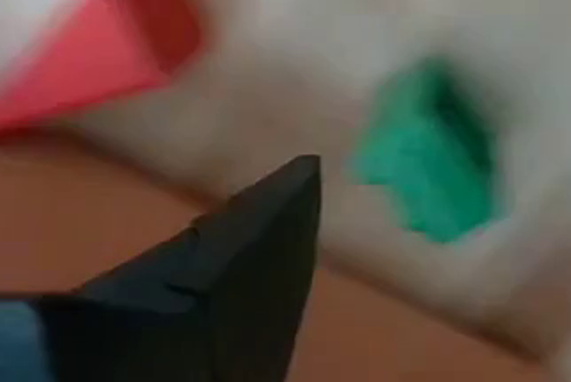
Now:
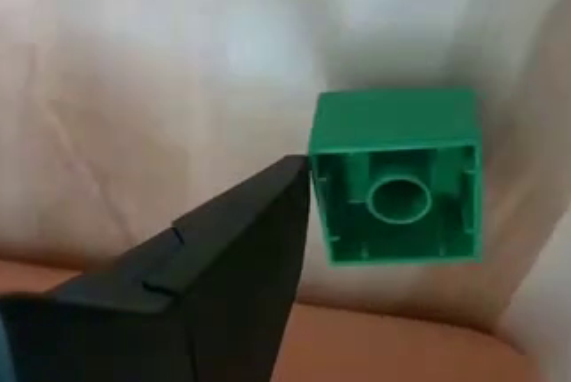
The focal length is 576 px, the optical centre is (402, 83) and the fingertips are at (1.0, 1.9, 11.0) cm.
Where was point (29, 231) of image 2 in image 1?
[193, 170]
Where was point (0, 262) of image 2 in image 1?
[158, 190]
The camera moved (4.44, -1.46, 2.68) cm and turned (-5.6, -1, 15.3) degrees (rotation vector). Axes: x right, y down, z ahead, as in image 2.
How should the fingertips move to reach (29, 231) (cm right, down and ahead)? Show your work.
Match in image 1: (193, 170)
Lens distortion: small
Corrected for the turn = (193, 170) rotated by (5.6, 1, -15.3) degrees = (229, 163)
Shift in x = 229 - 29 = 200 px
Pixels from centre = 229 - 402 = -173 px
Depth = (focal length · move right - pixels from centre · move ahead) / shift = (576 · 4.44 - (-173) · 2.68) / 200 = (2557.44 - (-463.64)) / 200 = 3021.08 / 200 = 15.1 cm
Right of the camera = (x - centre x) · depth / focal length = (29 - 402) · 15.1 / 576 = -9.8 cm
Down from the camera = (y - centre y) · depth / focal length = (231 - 83) · 15.1 / 576 = 3.9 cm
From the fingertips = (right, down, depth) - fingertips = (-9.8, 3.9, 15.1) - (1.0, 1.9, 11.0) = (-10.8, 2.0, 4.1) cm
Between the fingers? no
